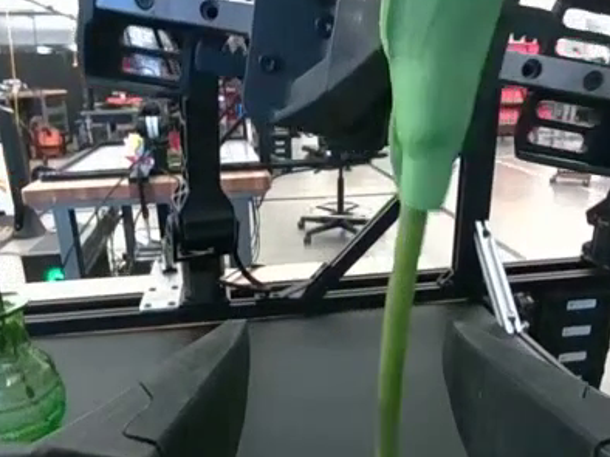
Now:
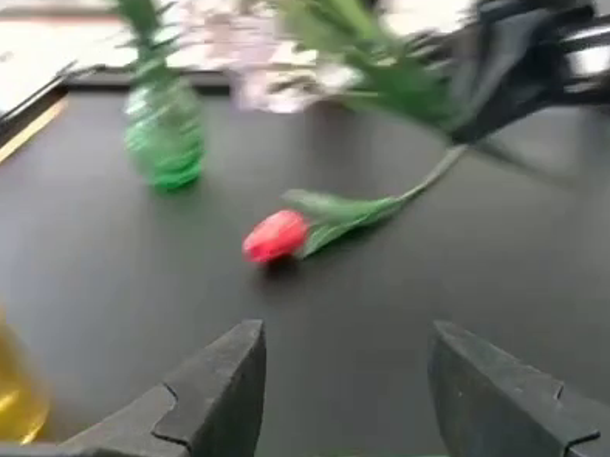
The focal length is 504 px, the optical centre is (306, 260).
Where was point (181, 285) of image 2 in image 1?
out of view
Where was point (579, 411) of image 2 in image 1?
on the gripper
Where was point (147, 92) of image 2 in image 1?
out of view
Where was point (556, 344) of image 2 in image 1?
out of view
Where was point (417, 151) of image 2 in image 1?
[293, 373]
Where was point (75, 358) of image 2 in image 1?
out of view
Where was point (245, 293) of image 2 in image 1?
out of view
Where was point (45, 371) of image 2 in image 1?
out of view
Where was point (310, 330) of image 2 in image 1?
out of view
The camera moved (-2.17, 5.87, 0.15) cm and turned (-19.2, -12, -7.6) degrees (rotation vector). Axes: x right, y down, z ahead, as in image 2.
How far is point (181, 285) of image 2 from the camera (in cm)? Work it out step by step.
Same point in image 1: out of view, so can't triangulate
Depth by eye ≈ 36.9 cm
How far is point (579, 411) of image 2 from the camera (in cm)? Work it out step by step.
Same point in image 1: it moves with the camera, so can't triangulate
Depth by eye ≈ 6.6 cm
